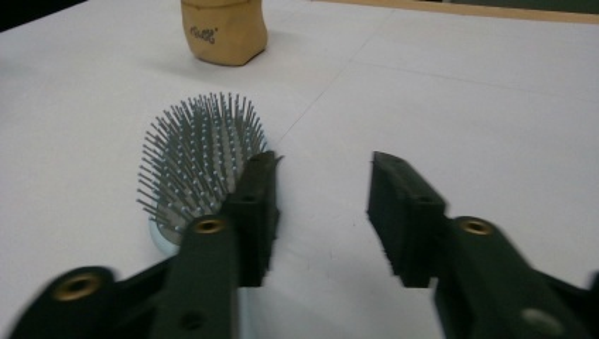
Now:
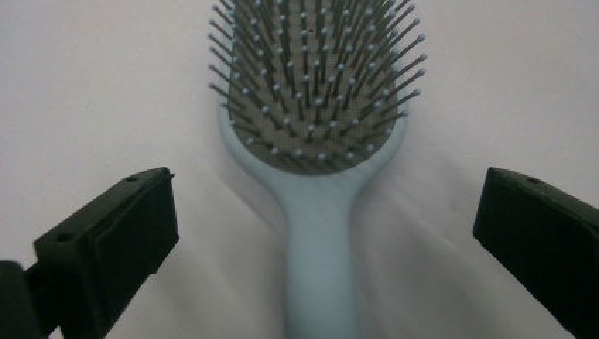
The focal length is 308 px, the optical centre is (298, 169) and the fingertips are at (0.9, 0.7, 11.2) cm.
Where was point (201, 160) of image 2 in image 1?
[140, 264]
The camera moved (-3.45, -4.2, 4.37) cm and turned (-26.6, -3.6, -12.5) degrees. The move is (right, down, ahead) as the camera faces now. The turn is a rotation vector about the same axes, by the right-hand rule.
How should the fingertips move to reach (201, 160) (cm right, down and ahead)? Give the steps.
Match in image 1: (140, 264)
Lens distortion: small
Without the rotation = (140, 264) rotated by (26.6, 3.6, 12.5) degrees = (164, 85)
Shift in y = 85 - 160 = -75 px
Pixels from centre = 85 - 169 = -84 px
Depth = (focal length × move down - pixels from centre × move ahead) / shift = (308 × (-4.2) - (-84) × 4.37) / (-75) = (-1293.6 - (-367.08)) / (-75) = -926.52 / (-75) = 12.4 cm
Right of the camera = (x - centre x) × depth / focal length = (201 - 298) × 12.4 / 308 = -3.9 cm
Down from the camera = (y - centre y) × depth / focal length = (160 - 169) × 12.4 / 308 = -0.4 cm
From the fingertips = (right, down, depth) - fingertips = (-3.9, -0.4, 12.4) - (0.9, 0.7, 11.2) = (-4.8, -1.1, 1.2) cm
Is that point where the fingertips would close? maybe
